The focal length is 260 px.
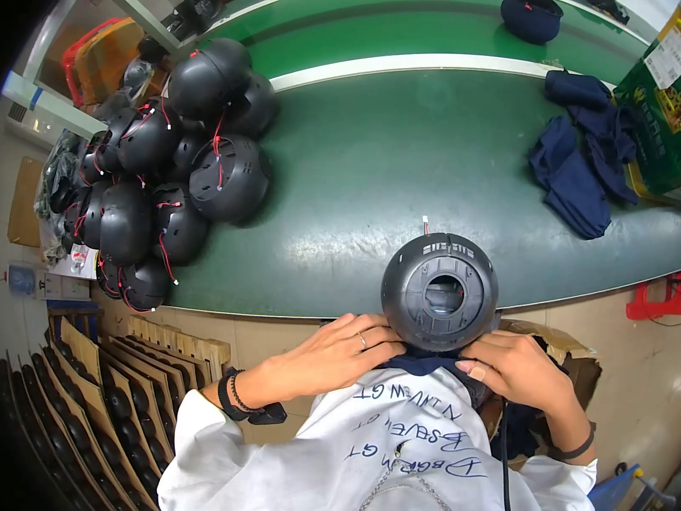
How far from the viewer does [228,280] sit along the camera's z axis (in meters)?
0.409

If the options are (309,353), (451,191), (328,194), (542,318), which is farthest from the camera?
(542,318)

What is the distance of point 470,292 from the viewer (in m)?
0.234

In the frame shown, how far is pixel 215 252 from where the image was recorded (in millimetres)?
417

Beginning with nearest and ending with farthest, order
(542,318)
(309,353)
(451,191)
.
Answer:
1. (309,353)
2. (451,191)
3. (542,318)

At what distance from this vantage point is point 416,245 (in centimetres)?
26.3

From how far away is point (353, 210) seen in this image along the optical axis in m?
0.359

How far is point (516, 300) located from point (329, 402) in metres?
0.325

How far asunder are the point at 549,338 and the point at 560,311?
1.598ft

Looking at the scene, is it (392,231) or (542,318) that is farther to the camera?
(542,318)

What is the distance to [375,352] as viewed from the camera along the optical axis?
0.268 metres

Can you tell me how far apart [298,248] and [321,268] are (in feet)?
0.150

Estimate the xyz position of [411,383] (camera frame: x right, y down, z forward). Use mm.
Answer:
(112, 213, 384)

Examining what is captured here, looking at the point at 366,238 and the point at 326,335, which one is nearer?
the point at 326,335

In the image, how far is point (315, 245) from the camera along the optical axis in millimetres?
370

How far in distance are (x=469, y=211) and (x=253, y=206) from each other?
31.6 centimetres

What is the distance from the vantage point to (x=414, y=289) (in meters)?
0.249

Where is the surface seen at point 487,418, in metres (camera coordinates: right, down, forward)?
(0.367, 0.435, 0.505)

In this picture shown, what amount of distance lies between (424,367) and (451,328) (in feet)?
0.285

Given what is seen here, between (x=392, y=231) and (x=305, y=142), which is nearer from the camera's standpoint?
(x=392, y=231)

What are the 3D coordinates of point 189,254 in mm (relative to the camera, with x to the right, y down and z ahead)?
(-266, 0, 402)

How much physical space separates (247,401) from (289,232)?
0.249 metres

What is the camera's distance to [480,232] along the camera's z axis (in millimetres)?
313
